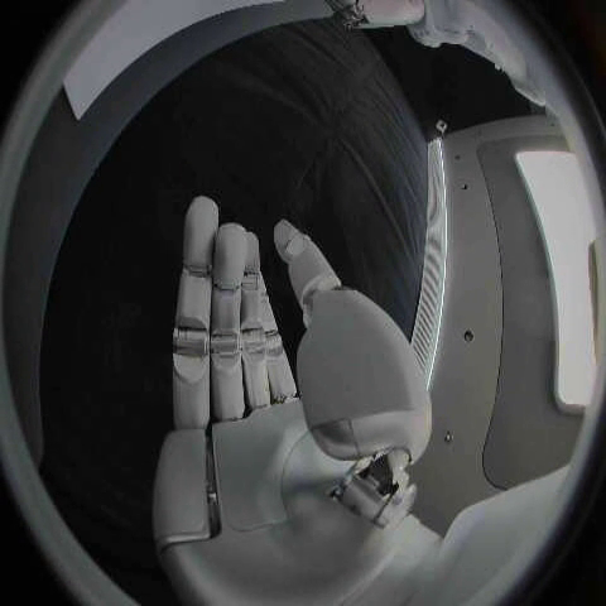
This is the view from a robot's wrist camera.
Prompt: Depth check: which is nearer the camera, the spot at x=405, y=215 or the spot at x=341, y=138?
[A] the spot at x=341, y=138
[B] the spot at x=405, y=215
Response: [A] the spot at x=341, y=138

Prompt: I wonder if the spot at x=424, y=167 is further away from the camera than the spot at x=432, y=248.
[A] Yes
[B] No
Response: [A] Yes

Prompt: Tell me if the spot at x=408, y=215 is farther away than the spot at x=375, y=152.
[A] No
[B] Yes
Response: [B] Yes

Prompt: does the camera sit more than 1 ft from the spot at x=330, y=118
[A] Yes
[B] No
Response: [A] Yes

